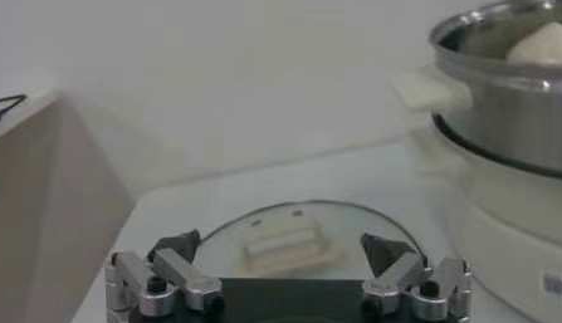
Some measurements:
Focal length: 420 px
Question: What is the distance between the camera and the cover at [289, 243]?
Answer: around 43 centimetres

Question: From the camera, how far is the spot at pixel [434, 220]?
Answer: around 49 centimetres

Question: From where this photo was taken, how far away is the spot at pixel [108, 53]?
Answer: around 62 centimetres

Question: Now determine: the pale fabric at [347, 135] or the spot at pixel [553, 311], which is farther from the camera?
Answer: I can't tell, because I don't see any pale fabric.

